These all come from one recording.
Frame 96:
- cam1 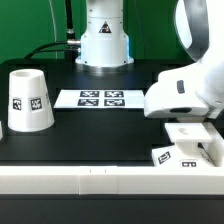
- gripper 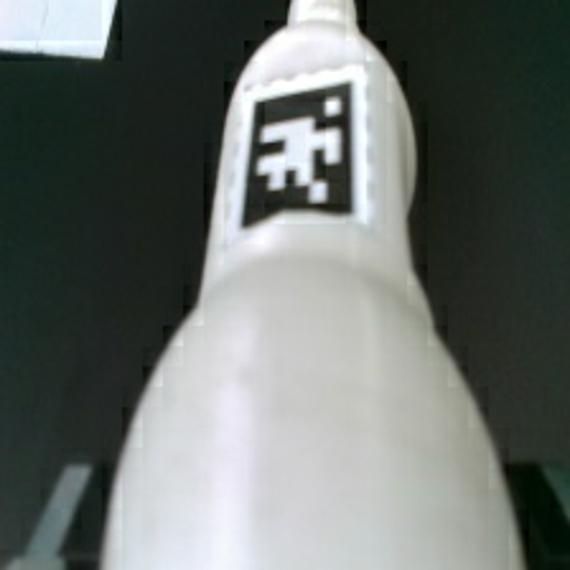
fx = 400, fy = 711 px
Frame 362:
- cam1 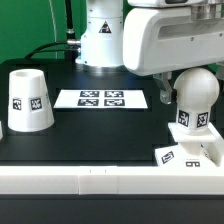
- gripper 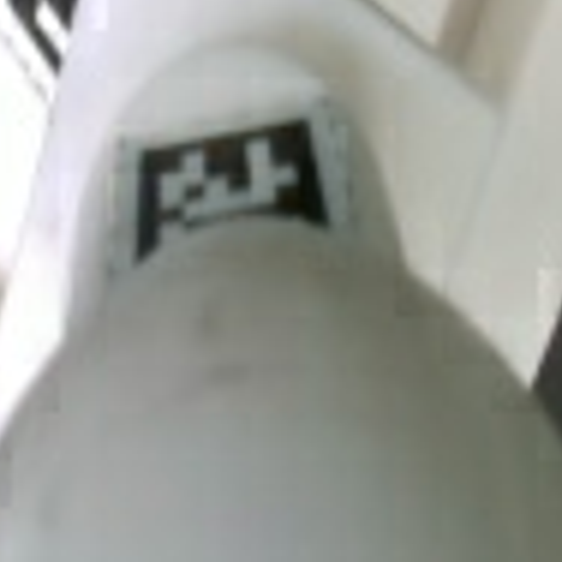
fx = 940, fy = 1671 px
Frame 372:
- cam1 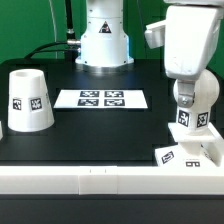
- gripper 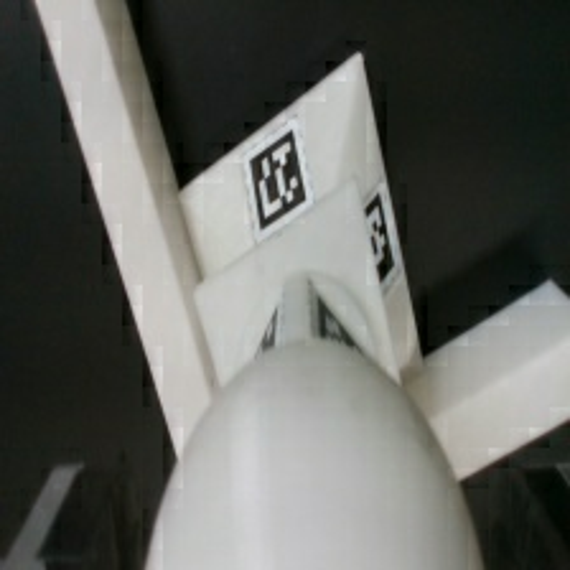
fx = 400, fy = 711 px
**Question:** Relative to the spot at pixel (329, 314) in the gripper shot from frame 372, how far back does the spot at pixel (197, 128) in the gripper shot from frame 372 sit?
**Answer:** Around 85 mm, I think.

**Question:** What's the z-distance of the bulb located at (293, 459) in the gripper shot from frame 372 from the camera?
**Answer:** Somewhere near 45 mm.

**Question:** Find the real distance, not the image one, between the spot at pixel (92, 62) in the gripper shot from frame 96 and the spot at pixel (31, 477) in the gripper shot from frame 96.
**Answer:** Somewhere around 78 mm.

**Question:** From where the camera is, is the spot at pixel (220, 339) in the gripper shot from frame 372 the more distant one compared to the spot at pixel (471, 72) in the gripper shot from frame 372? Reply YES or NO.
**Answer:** NO

